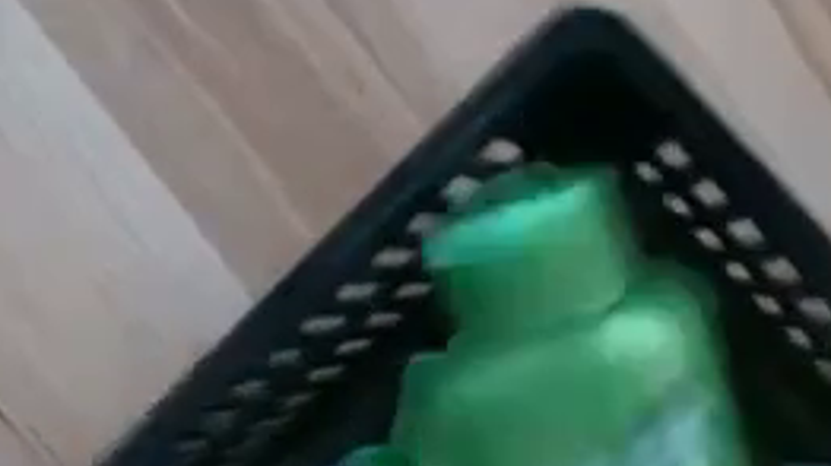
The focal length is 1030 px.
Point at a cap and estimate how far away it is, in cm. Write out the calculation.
Pixel: (531, 258)
Endpoints: (432, 272), (626, 223)
Span in the image = √((626 − 432)² + (272 − 223)²) = 200 px
True span ≈ 2.5 cm
Distance = focal length × true span / span in the image = 1030 × 2.5 / 200 = 12.9 cm
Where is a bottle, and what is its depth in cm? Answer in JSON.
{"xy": [582, 375], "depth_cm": 13.1}
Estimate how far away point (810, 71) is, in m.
0.161
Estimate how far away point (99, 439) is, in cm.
18.9
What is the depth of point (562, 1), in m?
0.165
